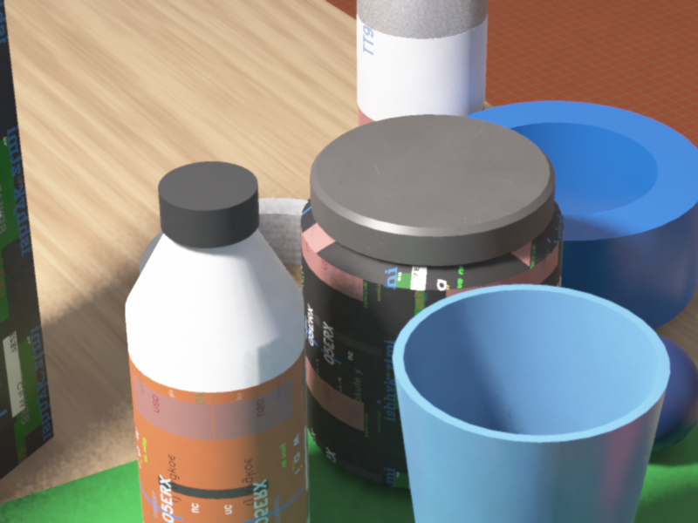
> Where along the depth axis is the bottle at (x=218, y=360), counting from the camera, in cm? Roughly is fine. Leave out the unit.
58
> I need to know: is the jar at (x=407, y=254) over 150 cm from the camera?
No
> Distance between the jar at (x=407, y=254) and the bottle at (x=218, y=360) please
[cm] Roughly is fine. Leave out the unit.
8
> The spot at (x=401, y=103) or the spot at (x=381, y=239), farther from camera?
spot at (x=401, y=103)
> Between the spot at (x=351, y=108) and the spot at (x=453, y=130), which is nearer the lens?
spot at (x=453, y=130)
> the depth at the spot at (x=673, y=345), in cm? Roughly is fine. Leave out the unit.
67
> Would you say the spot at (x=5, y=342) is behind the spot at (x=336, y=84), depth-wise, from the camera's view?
No
